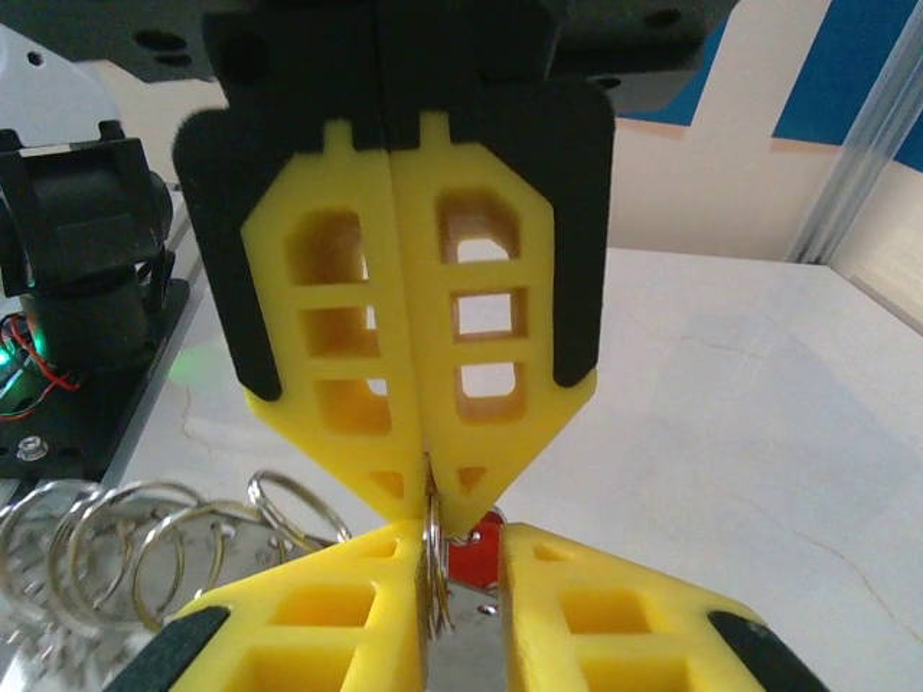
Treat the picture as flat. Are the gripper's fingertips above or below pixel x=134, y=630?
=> above
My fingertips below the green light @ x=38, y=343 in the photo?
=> yes
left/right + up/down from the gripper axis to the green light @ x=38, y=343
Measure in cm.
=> left: 25.5 cm, down: 7.7 cm
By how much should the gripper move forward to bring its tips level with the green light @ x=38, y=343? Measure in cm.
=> 22.8 cm
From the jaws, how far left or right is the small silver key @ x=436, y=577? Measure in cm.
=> left: 0.5 cm
